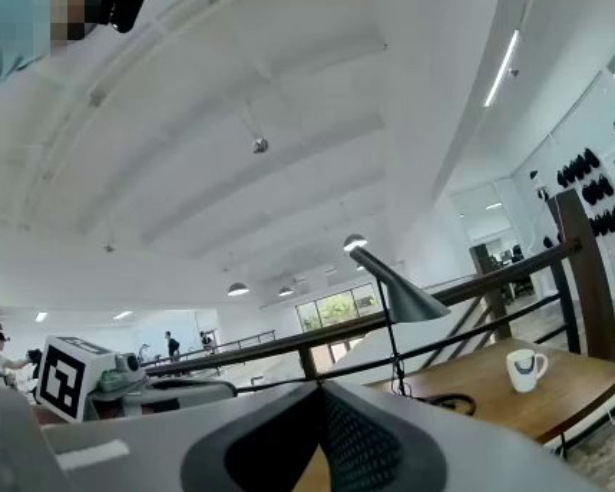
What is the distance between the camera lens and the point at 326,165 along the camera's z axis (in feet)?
13.325

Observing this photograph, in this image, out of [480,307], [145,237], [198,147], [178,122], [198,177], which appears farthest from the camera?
[145,237]

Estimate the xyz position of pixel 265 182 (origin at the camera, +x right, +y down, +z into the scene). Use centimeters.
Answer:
(-78.0, -119.1, 405.1)

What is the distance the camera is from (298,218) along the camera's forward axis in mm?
5551

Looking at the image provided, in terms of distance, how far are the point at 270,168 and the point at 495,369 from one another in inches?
153.77

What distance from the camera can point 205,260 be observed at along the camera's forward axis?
5.968 meters

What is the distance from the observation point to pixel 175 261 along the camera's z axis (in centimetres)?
541.2

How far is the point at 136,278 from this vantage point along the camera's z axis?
15.424 feet

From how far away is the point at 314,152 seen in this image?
3615mm

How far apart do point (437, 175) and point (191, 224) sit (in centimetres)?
456.4

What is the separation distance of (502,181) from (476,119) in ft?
8.750

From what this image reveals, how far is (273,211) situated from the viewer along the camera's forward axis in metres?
4.986

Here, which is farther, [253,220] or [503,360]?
[253,220]

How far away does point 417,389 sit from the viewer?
24.57 inches

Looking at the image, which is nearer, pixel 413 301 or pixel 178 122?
pixel 413 301

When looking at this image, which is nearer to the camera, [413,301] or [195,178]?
[413,301]

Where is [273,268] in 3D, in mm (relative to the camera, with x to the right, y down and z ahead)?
(-1101, 718, 6839)

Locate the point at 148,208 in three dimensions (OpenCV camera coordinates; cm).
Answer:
(-290.8, -75.1, 354.8)

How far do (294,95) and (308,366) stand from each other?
3044 millimetres

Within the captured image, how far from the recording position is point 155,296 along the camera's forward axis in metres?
4.953

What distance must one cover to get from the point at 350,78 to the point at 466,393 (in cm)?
334.9

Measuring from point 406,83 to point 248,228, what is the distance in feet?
14.176

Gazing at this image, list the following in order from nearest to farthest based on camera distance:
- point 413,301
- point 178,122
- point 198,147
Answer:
point 413,301 → point 178,122 → point 198,147
